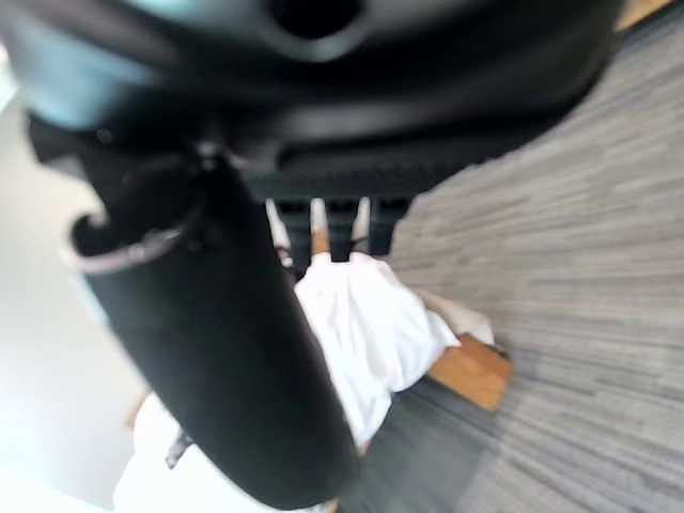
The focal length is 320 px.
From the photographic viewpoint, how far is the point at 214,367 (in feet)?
0.211

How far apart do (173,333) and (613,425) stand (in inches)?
36.45

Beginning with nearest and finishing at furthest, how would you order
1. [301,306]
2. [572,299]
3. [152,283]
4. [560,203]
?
[152,283], [301,306], [572,299], [560,203]

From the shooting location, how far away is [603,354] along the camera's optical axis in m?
0.771

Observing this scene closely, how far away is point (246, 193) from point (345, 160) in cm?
2.2

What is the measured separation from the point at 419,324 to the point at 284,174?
2.322 feet

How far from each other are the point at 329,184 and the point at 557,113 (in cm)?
4.3

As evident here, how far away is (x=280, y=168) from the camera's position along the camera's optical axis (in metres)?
0.063

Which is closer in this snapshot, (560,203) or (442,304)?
(442,304)

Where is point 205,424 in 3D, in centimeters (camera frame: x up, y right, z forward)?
(-3.4, -2.9, 7.0)

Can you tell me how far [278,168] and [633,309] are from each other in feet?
3.289

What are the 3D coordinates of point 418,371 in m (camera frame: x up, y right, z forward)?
(-0.236, 0.174, 0.725)

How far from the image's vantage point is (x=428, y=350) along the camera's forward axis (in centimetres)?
72.9

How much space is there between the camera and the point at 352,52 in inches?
1.83

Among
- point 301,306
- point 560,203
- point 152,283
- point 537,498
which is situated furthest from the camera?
point 560,203

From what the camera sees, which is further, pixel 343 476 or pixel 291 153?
pixel 343 476

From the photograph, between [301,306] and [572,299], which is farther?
[572,299]

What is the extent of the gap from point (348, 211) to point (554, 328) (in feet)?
3.385

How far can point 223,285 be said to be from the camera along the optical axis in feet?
0.204

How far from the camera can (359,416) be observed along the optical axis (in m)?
0.726

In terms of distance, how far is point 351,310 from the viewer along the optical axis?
744 millimetres

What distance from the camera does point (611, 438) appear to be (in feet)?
2.192

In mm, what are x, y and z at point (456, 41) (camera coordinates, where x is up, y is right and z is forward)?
(31, 16, 45)
